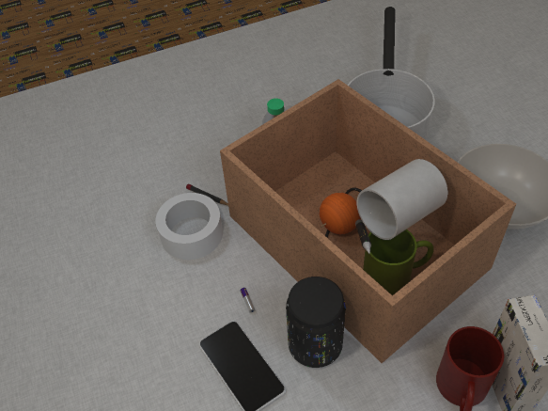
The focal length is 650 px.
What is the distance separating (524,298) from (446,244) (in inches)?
10.80

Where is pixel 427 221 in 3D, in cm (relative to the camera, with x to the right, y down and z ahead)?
(26.9, 2.8, 113.5)

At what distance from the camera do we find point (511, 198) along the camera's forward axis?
3.818ft

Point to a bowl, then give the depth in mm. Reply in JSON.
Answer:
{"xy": [518, 181], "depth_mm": 1178}

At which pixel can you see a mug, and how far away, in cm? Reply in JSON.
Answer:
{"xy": [403, 197], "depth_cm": 94.8}

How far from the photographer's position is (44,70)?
252.7 centimetres

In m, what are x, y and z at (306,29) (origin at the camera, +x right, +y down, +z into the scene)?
(0.077, -0.410, 1.514)

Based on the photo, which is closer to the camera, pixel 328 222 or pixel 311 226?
pixel 311 226

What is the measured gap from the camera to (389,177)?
97.9 centimetres

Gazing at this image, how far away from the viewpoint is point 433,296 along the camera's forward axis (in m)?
0.949

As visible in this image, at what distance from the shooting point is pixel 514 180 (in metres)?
1.181

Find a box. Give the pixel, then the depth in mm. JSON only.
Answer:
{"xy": [525, 356], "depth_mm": 814}

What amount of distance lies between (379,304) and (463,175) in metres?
0.259

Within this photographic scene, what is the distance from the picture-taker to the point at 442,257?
0.893 m

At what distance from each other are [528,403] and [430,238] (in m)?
0.330

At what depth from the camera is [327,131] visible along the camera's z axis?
3.926 feet

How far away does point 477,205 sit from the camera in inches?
39.47

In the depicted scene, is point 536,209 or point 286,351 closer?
point 286,351

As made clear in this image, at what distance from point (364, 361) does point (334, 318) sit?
0.464 ft

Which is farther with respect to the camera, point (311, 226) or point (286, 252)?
point (286, 252)
